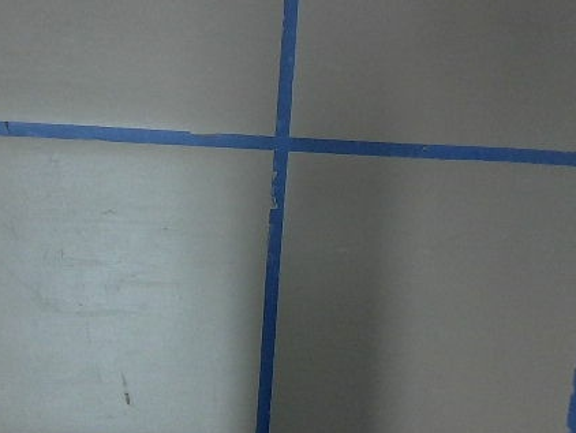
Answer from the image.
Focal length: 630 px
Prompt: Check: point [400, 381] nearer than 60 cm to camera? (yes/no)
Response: yes

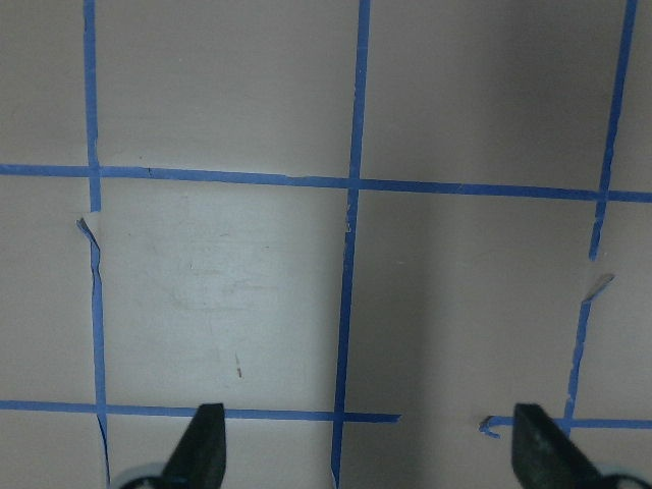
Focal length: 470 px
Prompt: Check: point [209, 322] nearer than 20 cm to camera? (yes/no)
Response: no

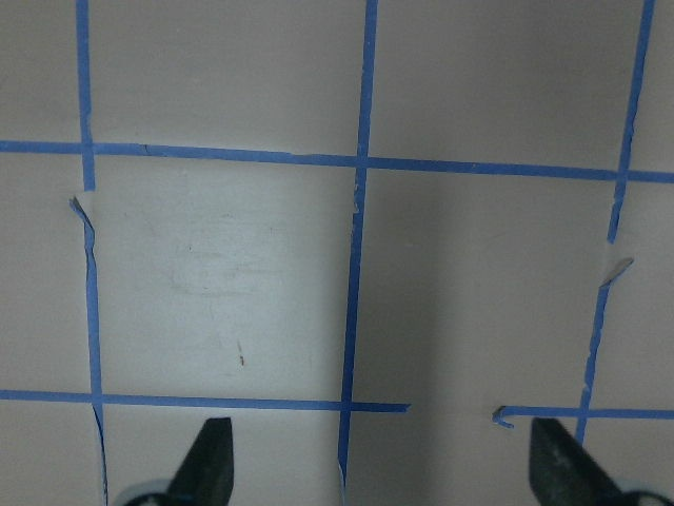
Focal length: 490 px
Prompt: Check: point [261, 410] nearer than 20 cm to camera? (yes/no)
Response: no

